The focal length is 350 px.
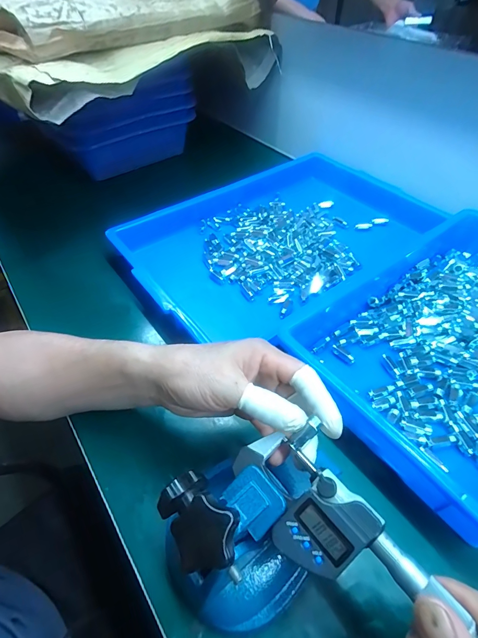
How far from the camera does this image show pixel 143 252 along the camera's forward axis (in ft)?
1.75

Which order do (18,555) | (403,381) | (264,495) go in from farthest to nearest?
(18,555)
(403,381)
(264,495)

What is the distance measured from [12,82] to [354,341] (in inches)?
18.29

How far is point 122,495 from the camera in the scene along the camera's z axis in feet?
1.00

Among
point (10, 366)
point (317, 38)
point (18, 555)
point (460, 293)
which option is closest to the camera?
point (10, 366)

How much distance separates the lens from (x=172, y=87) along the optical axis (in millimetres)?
622

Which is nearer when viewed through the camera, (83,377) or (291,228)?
(83,377)

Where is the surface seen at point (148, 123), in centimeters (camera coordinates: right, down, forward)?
(-16.4, -35.7, 63.4)

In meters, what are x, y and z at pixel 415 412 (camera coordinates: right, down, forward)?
(0.173, 0.092, 0.340)

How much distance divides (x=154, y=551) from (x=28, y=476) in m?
0.38

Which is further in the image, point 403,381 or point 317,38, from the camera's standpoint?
point 317,38

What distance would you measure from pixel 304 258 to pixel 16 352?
0.36m

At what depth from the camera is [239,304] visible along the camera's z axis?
45.1cm

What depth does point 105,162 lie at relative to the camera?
66.5 cm

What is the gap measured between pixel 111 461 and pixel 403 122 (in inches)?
26.75

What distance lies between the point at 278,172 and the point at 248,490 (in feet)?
1.76

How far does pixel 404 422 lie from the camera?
0.33 meters

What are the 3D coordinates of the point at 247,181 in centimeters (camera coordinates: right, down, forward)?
(1.5, -23.1, 58.6)

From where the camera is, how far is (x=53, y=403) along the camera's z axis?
317 millimetres

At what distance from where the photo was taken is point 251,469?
23.6 centimetres

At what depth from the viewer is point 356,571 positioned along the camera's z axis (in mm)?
267

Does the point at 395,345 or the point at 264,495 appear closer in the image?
the point at 264,495

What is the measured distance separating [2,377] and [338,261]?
0.42m
